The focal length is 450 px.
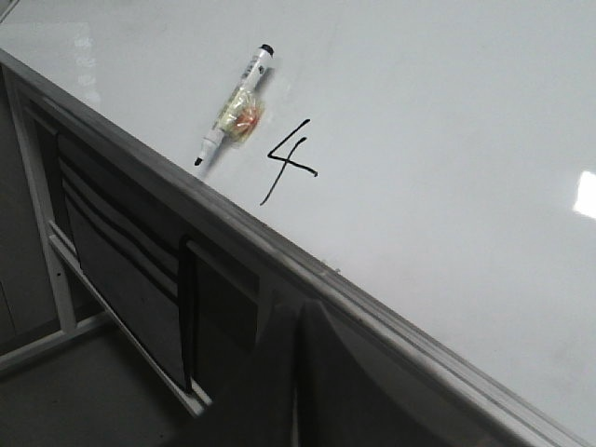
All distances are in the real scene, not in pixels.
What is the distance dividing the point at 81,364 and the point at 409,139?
116.4 cm

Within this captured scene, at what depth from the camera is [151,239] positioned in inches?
23.93

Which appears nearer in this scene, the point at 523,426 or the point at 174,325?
the point at 523,426

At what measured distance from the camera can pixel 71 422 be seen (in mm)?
1117

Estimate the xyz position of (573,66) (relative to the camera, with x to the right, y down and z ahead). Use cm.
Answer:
(17.9, -9.7, 30.4)

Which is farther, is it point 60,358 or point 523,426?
point 60,358

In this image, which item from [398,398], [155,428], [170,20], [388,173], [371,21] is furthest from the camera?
[155,428]

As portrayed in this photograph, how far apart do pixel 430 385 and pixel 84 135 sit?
515 mm

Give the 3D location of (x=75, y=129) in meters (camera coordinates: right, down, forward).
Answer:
(-0.295, -0.110, 0.600)

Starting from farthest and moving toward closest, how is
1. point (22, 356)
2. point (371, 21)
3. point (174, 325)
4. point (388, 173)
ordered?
point (22, 356) > point (174, 325) > point (371, 21) > point (388, 173)

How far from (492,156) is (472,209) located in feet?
0.128

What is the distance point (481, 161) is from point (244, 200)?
19.1 centimetres

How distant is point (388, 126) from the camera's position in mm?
358

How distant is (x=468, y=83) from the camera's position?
33.7 centimetres

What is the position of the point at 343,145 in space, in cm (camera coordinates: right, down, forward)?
(3.4, -5.5, 37.1)

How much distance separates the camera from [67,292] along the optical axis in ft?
3.702

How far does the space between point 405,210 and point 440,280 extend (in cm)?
5.6

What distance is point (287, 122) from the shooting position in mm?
410

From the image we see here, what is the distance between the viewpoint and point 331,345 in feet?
0.296

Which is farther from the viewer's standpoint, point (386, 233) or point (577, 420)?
point (386, 233)

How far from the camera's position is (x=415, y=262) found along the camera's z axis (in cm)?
30.3

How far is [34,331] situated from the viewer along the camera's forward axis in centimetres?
116.5

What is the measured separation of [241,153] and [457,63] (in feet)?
0.644
